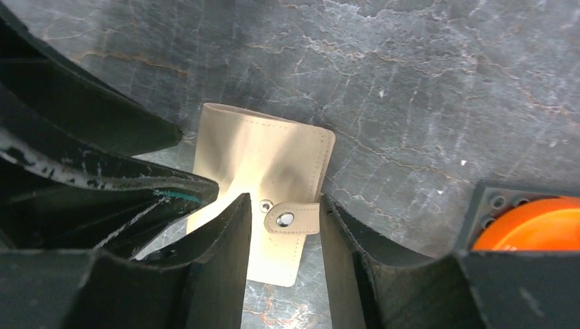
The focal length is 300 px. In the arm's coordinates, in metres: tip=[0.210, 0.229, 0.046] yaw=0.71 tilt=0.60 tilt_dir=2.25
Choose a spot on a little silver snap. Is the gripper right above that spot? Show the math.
Little silver snap: pixel (284, 219)
Spot straight below the gripper: (285, 186)
Offset right in the picture ≈ 0.000 m
Offset up in the picture ≈ -0.018 m
Picture right, in the arm's axes = (cos(yaw), sin(yaw)) = (cos(0.71), sin(0.71)) = (0.758, 0.652)
Picture up, in the arm's axes = (-sin(yaw), cos(yaw)) = (-0.652, 0.758)
Move = offset right × picture right + offset up × picture up = 0.000 × (0.758, 0.652) + (-0.018) × (-0.652, 0.758) = (0.012, -0.014) m
New position = tip + move = (0.210, 0.229) + (0.012, -0.014) = (0.222, 0.215) m
Length of the move = √(0.012² + (-0.014)²) = 0.018 m
Lined up (within 0.02 m)? 0.018 < 0.02, so yes
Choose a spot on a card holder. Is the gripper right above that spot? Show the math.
Card holder: pixel (262, 153)
Spot straight below the gripper: (285, 186)
Offset right in the picture ≈ -0.011 m
Offset up in the picture ≈ 0.019 m
Picture right, in the arm's axes = (cos(yaw), sin(yaw)) = (cos(0.71), sin(0.71)) = (0.758, 0.652)
Picture up, in the arm's axes = (-sin(yaw), cos(yaw)) = (-0.652, 0.758)
Move = offset right × picture right + offset up × picture up = -0.011 × (0.758, 0.652) + 0.019 × (-0.652, 0.758) = (-0.021, 0.007) m
New position = tip + move = (0.210, 0.229) + (-0.021, 0.007) = (0.189, 0.236) m
Length of the move = √((-0.021)² + 0.007²) = 0.022 m
Lined up (within 0.02 m)? 0.022 ≥ 0.02, so no
